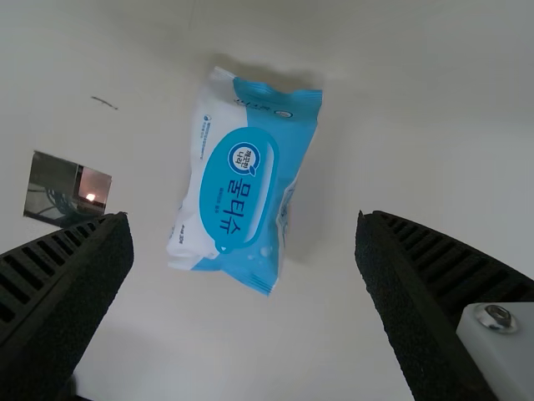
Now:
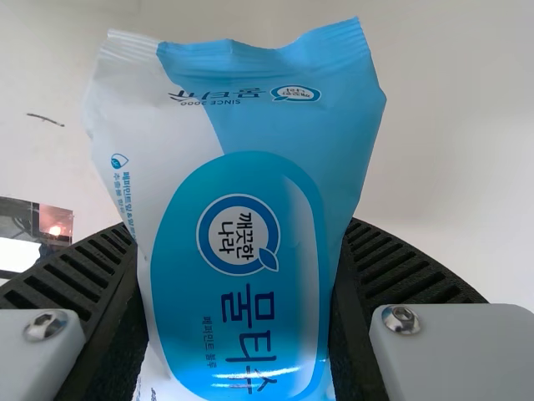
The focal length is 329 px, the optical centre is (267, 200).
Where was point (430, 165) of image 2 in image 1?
[403, 181]
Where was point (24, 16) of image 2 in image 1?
[105, 25]
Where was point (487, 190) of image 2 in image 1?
[449, 208]
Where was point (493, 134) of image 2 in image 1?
[457, 163]
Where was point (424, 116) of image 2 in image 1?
[401, 140]
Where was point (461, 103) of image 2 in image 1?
[433, 133]
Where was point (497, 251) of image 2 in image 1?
hidden
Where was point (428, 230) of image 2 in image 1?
hidden
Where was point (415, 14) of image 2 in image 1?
[401, 60]
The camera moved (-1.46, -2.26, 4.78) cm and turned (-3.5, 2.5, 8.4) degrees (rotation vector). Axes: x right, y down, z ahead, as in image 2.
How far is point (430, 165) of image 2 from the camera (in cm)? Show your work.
In image 1: (403, 181)
Lens distortion: small
Corrected for the turn = (403, 181) rotated by (3.5, -2.5, -8.4) degrees = (382, 143)
Parallax in x = 382 - 430 = -48 px
Pixels from centre = 382 - 267 = 115 px
Depth = (focal length * move right - pixels from centre * move ahead) / parallax = (329 * (-1.46) - 115 * 4.78) / (-48) = (-480.34 - 549.7) / (-48) = -1030.04 / (-48) = 21.5 cm
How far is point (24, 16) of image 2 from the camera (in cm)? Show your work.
In image 1: (105, 25)
Lens distortion: small
Corrected for the turn = (105, 25) rotated by (3.5, -2.5, -8.4) degrees = (54, 22)
Parallax in x = 54 - 24 = 30 px
Pixels from centre = 54 - 267 = -213 px
Depth = (focal length * move right - pixels from centre * move ahead) / parallax = (329 * (-1.46) - (-213) * 4.78) / 30 = (-480.34 - (-1018.14)) / 30 = 537.8 / 30 = 17.9 cm
